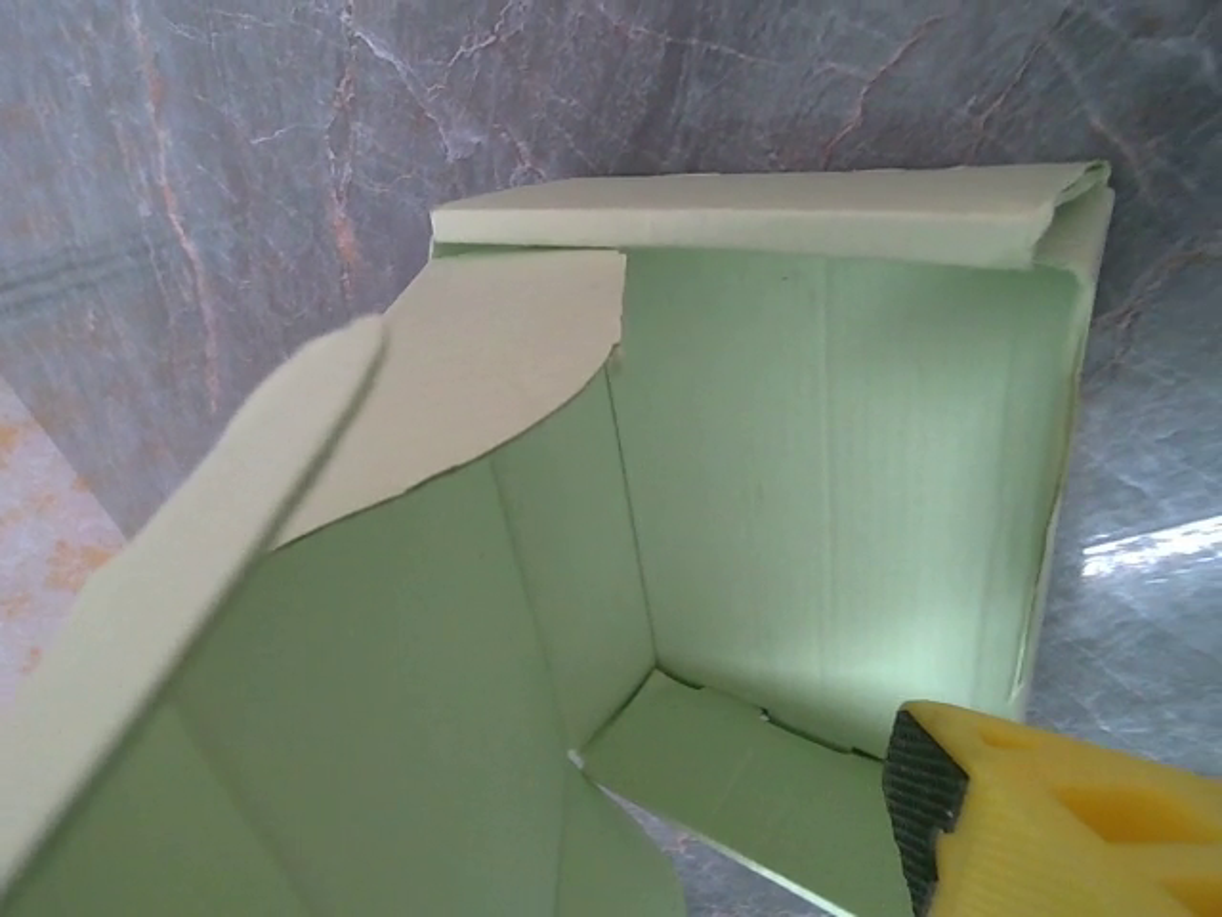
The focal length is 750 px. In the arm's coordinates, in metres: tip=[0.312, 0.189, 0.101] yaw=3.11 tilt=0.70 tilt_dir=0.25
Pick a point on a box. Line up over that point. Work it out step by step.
Box: pixel (823, 476)
Spot straight below the gripper: (885, 441)
Offset right in the picture ≈ -0.011 m
Offset up in the picture ≈ -0.013 m
Picture right, in the arm's axes = (cos(yaw), sin(yaw)) = (cos(3.11), sin(3.11)) = (-1.000, 0.032)
Picture up, in the arm's axes = (-sin(yaw), cos(yaw)) = (-0.032, -1.000)
Move = offset right · picture right + offset up · picture up = -0.011 · (-1.000, 0.032) + (-0.013) · (-0.032, -1.000) = (0.011, 0.013) m
New position = tip + move = (0.312, 0.189) + (0.011, 0.013) = (0.323, 0.202) m
Distance to move = √(0.011² + 0.013²) = 0.017 m
Lined up before moving (within 0.02 m)? 0.017 < 0.02, so yes
